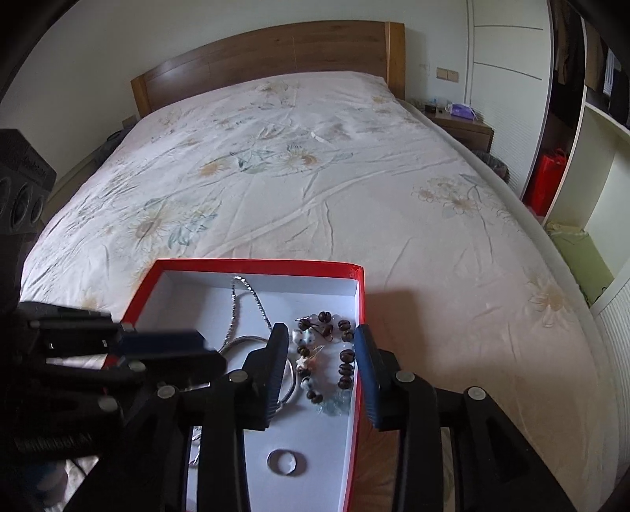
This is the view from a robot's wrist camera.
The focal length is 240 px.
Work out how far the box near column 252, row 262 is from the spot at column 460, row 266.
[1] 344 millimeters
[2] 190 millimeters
[2] 190 millimeters
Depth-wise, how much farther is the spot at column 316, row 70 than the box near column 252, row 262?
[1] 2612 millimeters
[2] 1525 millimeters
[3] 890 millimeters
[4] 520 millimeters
[3] 890 millimeters
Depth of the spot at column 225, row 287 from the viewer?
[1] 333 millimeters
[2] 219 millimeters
[2] 219 millimeters
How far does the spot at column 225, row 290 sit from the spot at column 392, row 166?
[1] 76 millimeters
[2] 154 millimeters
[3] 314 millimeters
[3] 314 millimeters
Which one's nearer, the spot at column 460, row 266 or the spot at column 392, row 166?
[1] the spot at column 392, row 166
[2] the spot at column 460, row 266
[2] the spot at column 460, row 266
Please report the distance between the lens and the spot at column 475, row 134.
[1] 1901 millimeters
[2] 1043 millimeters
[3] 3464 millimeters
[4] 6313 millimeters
[2] 1043 millimeters
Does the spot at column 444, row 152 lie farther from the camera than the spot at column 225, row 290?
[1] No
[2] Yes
[2] Yes
